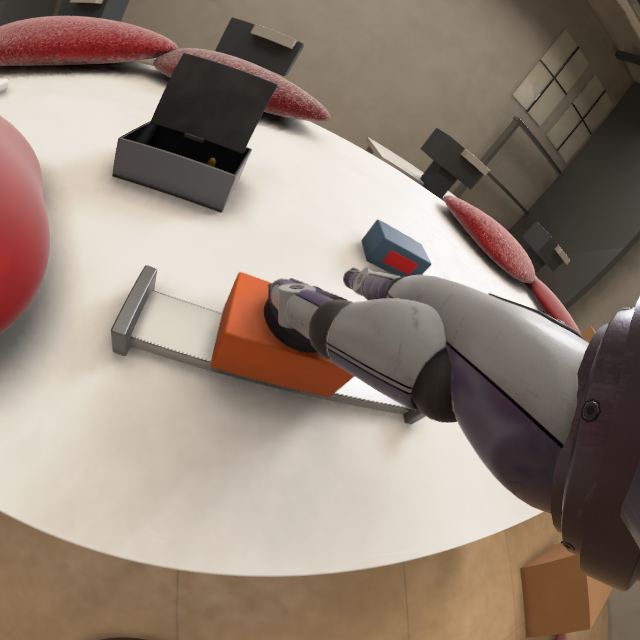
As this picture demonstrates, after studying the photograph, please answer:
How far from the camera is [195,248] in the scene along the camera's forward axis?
0.287 m

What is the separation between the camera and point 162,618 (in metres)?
0.483

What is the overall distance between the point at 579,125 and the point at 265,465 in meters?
5.680

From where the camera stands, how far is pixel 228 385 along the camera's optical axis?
21.7 centimetres

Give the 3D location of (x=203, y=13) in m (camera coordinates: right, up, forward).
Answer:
(-1.320, 3.472, 1.946)

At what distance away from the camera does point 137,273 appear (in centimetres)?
23.2

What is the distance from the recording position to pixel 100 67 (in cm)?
54.9

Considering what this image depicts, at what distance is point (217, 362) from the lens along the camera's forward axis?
199mm

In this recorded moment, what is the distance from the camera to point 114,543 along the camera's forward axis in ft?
0.357

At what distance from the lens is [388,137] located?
3.310 m

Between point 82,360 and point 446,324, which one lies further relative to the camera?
point 82,360

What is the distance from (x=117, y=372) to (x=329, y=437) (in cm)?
17.0

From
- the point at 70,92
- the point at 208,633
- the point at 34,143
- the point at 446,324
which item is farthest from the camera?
the point at 208,633

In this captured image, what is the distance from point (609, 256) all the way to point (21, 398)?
14.721 feet

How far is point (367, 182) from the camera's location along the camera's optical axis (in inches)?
30.19

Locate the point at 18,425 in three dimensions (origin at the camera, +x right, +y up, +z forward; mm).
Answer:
(-189, -66, 112)

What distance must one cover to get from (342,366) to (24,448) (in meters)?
0.198

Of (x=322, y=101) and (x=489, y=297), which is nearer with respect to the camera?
(x=489, y=297)

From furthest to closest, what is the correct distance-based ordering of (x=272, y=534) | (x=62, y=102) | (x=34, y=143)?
1. (x=62, y=102)
2. (x=34, y=143)
3. (x=272, y=534)

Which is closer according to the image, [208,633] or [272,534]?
[272,534]

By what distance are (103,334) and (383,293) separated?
0.198 meters

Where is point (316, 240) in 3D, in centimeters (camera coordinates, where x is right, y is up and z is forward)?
(-0.5, 11.2, 41.6)

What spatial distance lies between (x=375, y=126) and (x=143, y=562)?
4098 millimetres
